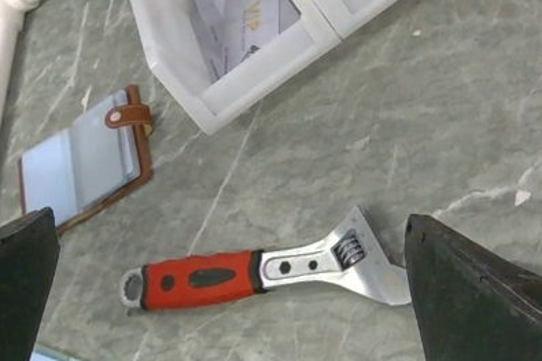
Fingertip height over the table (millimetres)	231
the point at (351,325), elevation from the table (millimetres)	0
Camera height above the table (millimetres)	348
